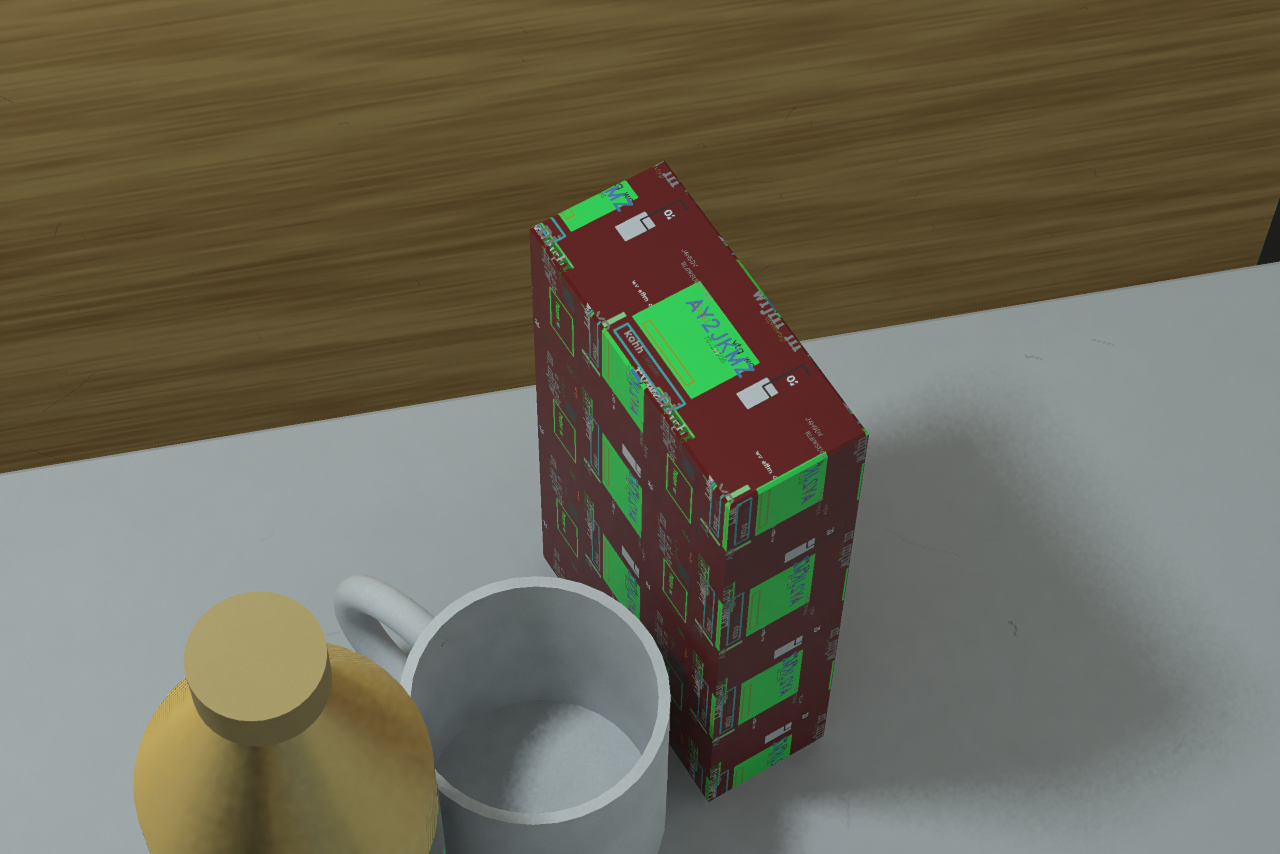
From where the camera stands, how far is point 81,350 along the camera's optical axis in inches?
45.46

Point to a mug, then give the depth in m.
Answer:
(529, 712), 0.847 m

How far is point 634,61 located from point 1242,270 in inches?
9.67

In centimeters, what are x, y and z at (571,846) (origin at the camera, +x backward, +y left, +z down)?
(-77.1, 1.8, 10.7)

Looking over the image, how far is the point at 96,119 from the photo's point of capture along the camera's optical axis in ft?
3.39

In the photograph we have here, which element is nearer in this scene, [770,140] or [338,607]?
[338,607]

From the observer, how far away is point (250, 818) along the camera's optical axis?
0.65 meters

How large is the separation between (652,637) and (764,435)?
4.01 inches

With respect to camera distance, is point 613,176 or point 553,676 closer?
point 553,676

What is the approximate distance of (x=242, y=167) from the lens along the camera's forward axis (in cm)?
107.3

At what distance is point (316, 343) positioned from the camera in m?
1.18

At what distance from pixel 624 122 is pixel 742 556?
0.41 meters

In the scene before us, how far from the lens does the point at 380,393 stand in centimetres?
122.6

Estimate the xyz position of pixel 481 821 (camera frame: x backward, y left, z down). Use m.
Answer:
(-0.759, 0.040, 0.099)

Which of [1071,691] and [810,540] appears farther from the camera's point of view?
[1071,691]

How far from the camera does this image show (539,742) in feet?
2.76

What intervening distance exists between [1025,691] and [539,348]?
0.19m

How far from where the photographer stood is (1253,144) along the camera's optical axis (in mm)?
1192
